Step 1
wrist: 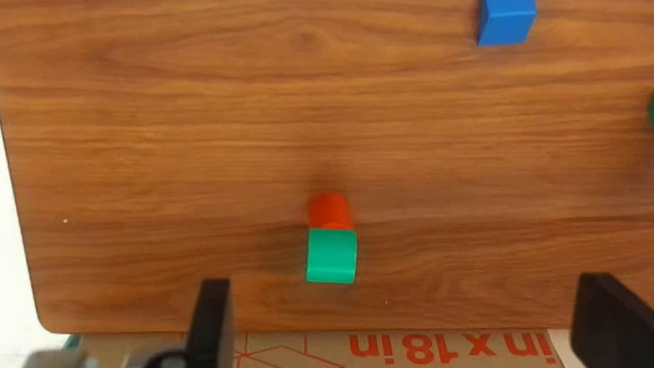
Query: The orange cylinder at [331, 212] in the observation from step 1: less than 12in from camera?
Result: no
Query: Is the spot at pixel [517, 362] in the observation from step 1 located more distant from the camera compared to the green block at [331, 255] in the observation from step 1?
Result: yes
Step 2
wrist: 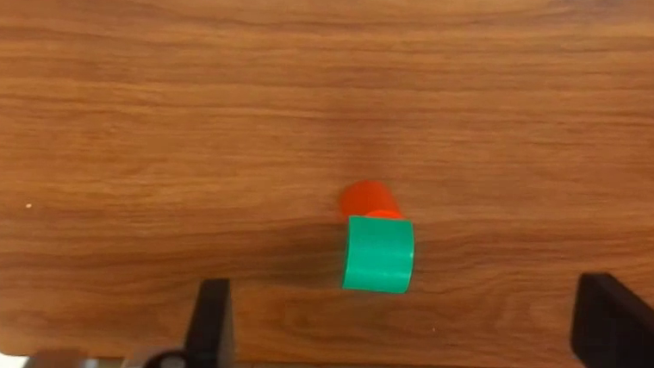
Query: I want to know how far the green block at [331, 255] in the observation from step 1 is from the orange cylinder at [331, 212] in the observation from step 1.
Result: approximately 2.1in
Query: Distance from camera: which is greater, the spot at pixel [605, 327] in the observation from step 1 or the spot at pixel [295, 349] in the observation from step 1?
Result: the spot at pixel [295, 349] in the observation from step 1
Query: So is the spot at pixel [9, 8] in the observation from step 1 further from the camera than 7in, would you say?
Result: yes
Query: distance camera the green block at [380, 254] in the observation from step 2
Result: approximately 10.8in
